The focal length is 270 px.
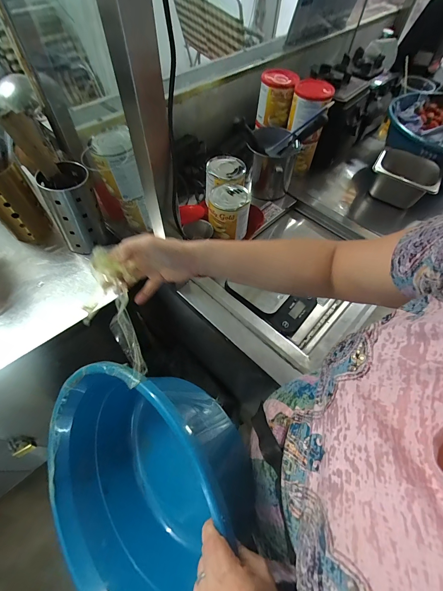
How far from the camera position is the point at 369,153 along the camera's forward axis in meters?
0.971

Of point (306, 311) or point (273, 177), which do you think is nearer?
point (306, 311)

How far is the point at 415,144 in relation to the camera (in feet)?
2.515

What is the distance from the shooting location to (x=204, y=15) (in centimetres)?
186.5

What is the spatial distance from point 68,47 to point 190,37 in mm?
941

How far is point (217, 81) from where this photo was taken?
2.714ft

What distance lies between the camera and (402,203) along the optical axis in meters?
0.774

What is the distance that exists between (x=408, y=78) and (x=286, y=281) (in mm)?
991

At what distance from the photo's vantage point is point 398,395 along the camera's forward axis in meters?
0.196

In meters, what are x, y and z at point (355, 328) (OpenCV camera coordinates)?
(0.285, 0.069, 0.583)

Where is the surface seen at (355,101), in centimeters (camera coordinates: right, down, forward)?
(37.0, -53.4, 75.7)

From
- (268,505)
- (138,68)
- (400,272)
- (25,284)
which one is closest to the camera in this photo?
(400,272)

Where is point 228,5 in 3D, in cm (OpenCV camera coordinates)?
(4.2, -166.2, 157.7)

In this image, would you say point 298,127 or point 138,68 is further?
point 298,127

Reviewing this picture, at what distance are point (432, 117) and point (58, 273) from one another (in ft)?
3.822

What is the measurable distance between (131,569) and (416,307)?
558mm

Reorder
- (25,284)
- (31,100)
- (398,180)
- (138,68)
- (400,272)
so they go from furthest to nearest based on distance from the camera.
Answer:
(398,180)
(25,284)
(31,100)
(138,68)
(400,272)

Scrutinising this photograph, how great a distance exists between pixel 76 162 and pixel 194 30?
225.4 centimetres

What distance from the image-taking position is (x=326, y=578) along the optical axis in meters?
0.166

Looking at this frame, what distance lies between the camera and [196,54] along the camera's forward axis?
88.23 inches

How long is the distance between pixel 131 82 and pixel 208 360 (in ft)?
2.364

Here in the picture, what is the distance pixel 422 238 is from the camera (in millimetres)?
238

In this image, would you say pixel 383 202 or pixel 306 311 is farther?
pixel 383 202
